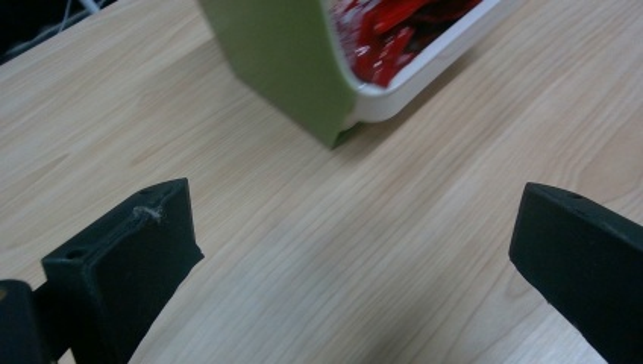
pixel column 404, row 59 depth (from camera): 15 centimetres.
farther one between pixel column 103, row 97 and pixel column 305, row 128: Pixel column 103, row 97.
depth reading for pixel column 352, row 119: 16 centimetres.
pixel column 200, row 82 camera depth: 27 centimetres.
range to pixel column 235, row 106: 25 centimetres.
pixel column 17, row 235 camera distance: 22 centimetres.
